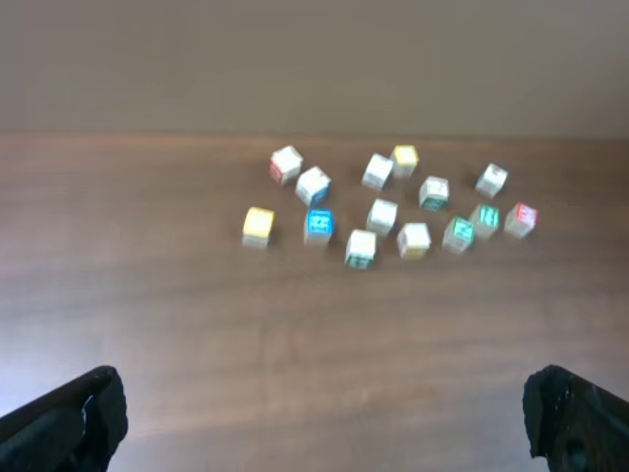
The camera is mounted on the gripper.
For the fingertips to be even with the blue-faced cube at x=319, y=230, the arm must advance 40 centimeters.
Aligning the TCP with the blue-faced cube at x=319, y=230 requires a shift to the left.
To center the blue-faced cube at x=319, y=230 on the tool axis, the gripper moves 2 centimeters left and 15 centimeters down.
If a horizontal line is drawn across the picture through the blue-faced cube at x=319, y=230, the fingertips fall below it.
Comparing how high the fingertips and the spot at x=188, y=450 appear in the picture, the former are higher.
